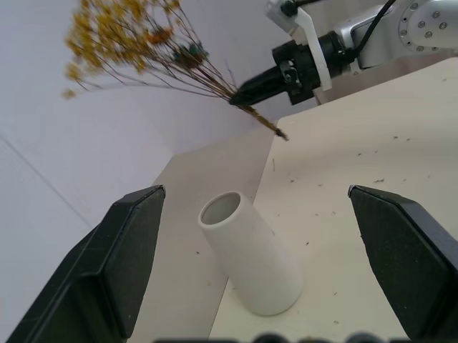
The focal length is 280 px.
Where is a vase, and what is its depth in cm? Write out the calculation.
Position in the image: (266, 275)
Edge pixels: (220, 195), (285, 309)
Size in the image = √((285 − 220)² + (309 − 195)²) = 131 px
True size ≈ 15.1 cm
Distance from the camera = focal length × true size / size in the image = 280 × 15.1 / 131 = 32.3 cm
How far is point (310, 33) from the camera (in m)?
0.300
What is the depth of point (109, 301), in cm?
6.3
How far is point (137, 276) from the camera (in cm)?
7.6
